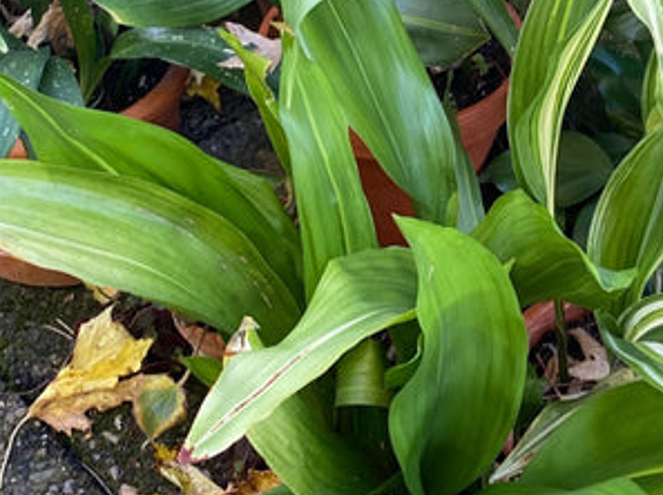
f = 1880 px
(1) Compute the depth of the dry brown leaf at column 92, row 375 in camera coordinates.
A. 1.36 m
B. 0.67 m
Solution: A.
